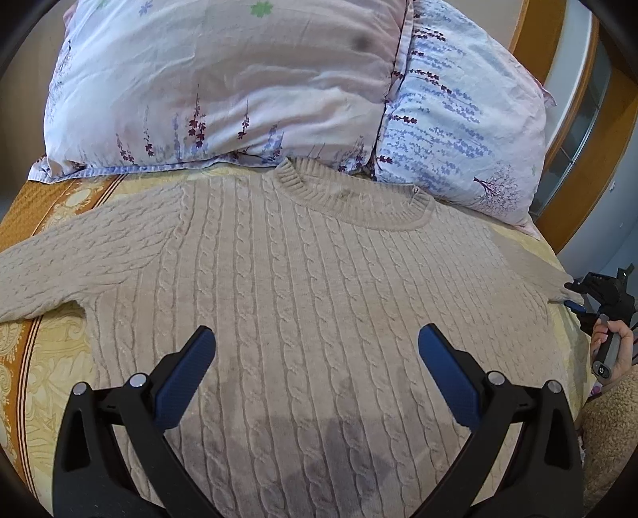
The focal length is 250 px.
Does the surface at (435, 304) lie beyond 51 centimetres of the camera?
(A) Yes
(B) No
B
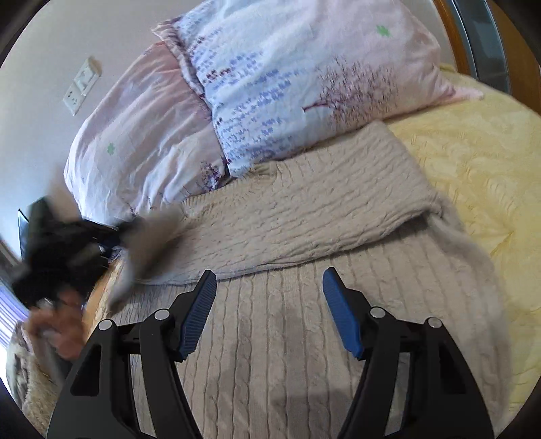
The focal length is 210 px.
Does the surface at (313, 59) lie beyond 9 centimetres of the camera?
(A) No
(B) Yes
B
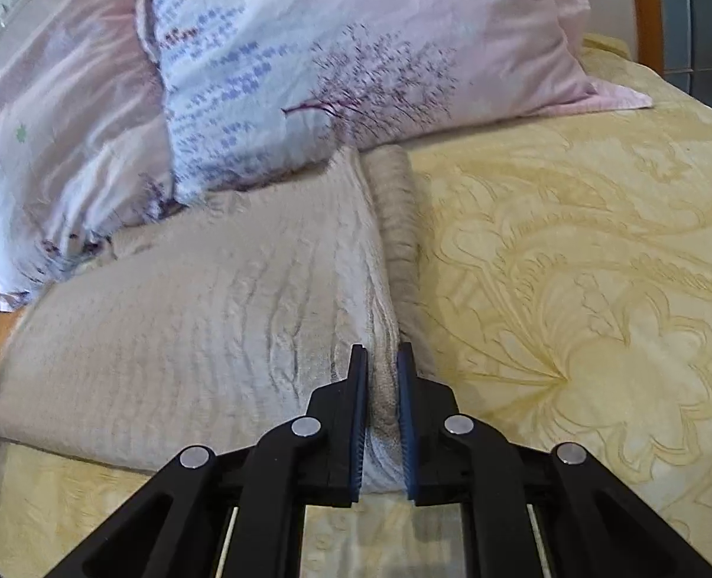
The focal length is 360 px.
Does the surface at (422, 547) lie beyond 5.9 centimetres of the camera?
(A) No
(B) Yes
B
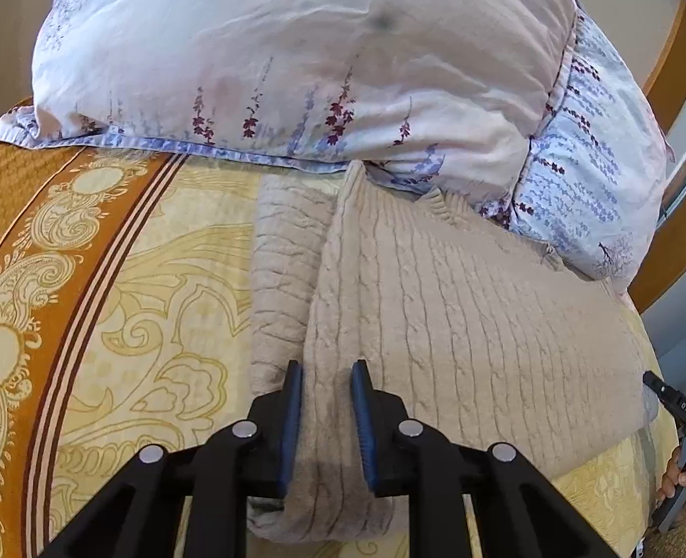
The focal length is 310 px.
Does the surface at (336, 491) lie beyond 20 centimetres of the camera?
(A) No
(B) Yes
A
